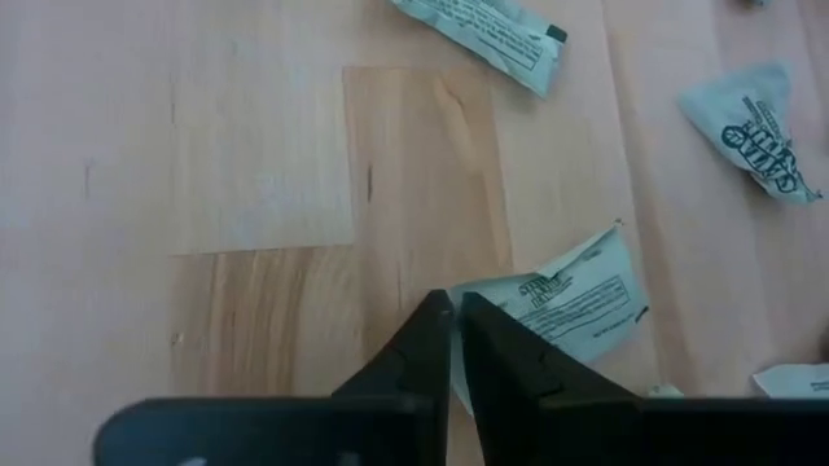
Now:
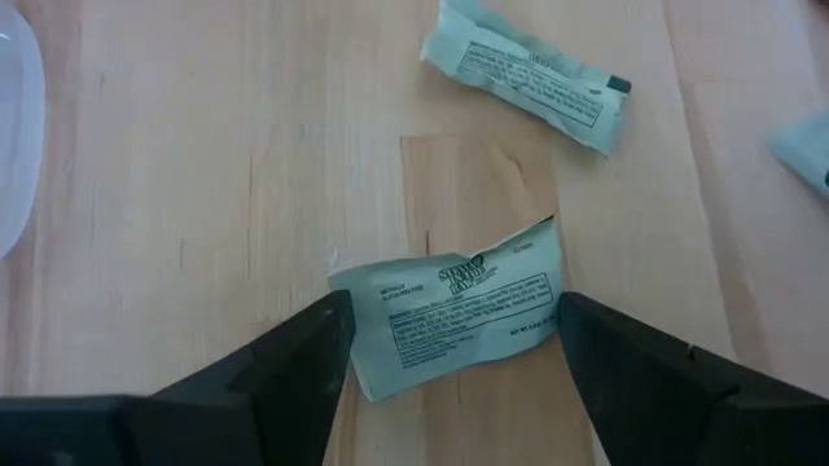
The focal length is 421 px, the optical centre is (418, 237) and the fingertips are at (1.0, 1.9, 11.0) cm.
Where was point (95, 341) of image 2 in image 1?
out of view
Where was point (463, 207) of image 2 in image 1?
[405, 142]
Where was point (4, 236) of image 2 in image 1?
out of view
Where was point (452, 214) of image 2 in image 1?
[395, 148]
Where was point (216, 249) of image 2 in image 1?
[135, 176]
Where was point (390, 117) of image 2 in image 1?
[331, 44]
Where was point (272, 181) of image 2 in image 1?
[201, 106]
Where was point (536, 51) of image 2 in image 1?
out of view
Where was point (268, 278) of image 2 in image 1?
[196, 208]
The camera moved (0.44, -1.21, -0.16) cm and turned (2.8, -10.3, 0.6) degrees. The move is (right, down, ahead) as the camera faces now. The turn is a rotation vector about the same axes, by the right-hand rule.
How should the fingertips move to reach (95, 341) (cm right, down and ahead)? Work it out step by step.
In image 1: out of view, so can't triangulate
Depth by eye: about 10.3 cm
Right of the camera = (x - centre x) * depth / focal length = (95 - 418) * 10.3 / 421 = -7.9 cm
Down from the camera = (y - centre y) * depth / focal length = (341 - 237) * 10.3 / 421 = 2.5 cm
From the fingertips = (right, down, depth) - fingertips = (-7.9, 2.5, 10.3) - (1.0, 1.9, 11.0) = (-8.9, 0.6, -0.7) cm
Between the fingers? no
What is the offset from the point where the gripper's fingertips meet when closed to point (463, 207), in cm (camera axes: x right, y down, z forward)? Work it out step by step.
In image 1: (405, 142)
Lens distortion: small
With the camera's turn undone = (405, 142) rotated by (-2.8, 10.3, -0.6) degrees = (480, 162)
Disparity in y = 162 - 207 = -45 px
Pixels from centre = 162 - 237 = -75 px
Depth = (focal length * move down - pixels from centre * move ahead) / disparity = (421 * (-1.21) - (-75) * (-0.16)) / (-45) = (-509.41 - 12) / (-45) = -521.41 / (-45) = 11.6 cm
Right of the camera = (x - centre x) * depth / focal length = (463 - 418) * 11.6 / 421 = 1.2 cm
Down from the camera = (y - centre y) * depth / focal length = (207 - 237) * 11.6 / 421 = -0.8 cm
From the fingertips = (right, down, depth) - fingertips = (1.2, -0.8, 11.6) - (1.0, 1.9, 11.0) = (0.2, -2.7, 0.6) cm
Between the fingers? no
